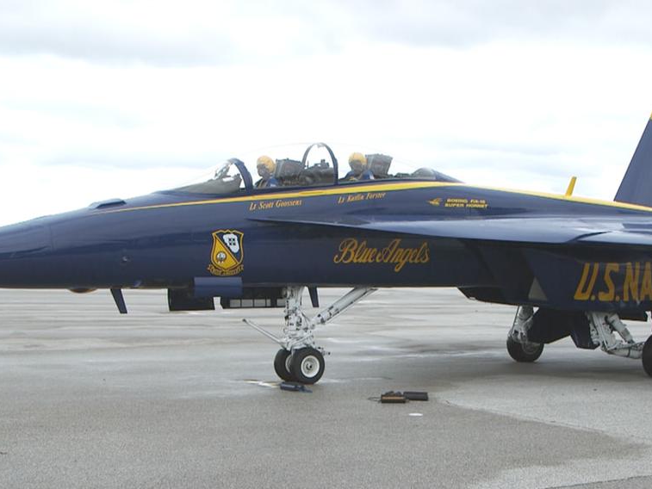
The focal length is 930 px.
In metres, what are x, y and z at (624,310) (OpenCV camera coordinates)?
(3.60, 0.80, 11.14)

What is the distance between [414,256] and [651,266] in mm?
2948

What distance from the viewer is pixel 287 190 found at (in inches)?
408

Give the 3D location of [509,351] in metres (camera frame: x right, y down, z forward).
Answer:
(2.60, 1.52, 13.09)

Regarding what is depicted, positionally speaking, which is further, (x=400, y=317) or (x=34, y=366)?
(x=400, y=317)

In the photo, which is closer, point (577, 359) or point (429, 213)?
point (429, 213)

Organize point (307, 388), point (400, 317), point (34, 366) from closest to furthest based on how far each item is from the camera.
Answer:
point (307, 388) → point (34, 366) → point (400, 317)

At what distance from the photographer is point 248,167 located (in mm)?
10326

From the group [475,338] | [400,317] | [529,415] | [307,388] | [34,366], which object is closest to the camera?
[529,415]

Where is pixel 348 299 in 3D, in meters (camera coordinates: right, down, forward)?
(0.26, 0.63, 10.75)

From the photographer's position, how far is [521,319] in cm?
1300

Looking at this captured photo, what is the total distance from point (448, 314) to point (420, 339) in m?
7.65

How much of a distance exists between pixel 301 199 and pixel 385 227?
98 cm

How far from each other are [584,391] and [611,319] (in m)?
1.83

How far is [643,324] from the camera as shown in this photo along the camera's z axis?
854 inches

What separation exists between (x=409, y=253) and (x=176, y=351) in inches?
191

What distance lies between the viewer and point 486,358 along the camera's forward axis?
13491mm

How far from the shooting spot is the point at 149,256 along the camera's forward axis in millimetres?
9487

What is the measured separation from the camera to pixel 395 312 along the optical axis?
2481 centimetres

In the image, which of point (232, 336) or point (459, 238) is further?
point (232, 336)

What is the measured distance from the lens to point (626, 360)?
44.2 feet

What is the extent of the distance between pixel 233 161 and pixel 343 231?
145cm

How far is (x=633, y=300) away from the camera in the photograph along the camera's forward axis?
11140 millimetres
